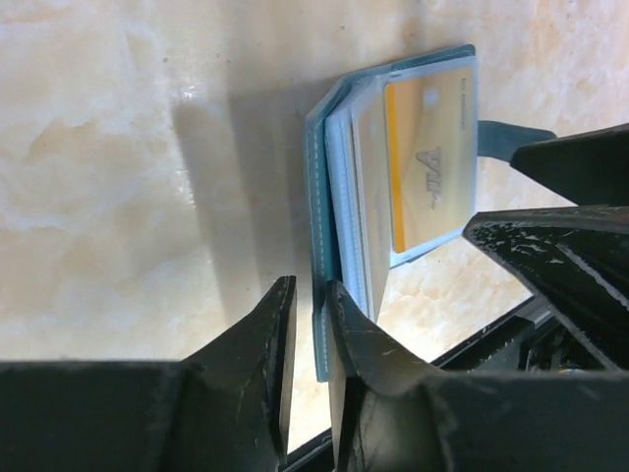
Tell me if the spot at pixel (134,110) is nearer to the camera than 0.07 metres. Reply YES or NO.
NO
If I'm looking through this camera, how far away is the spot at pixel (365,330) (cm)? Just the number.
9.6
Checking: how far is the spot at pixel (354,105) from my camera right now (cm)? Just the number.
13.5
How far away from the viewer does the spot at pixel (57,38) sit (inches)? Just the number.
4.6
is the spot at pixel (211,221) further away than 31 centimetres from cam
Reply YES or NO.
NO
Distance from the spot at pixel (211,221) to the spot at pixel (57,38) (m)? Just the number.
0.075
